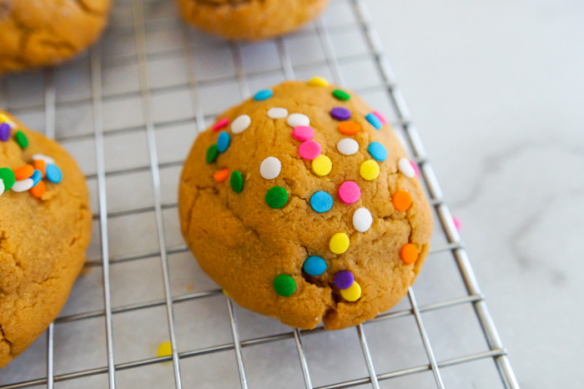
* **gripper opening for the cookie @ (306, 206) (cm):** 6.1
* **the cookie @ (306, 206) observed depth (cm):** 18.3
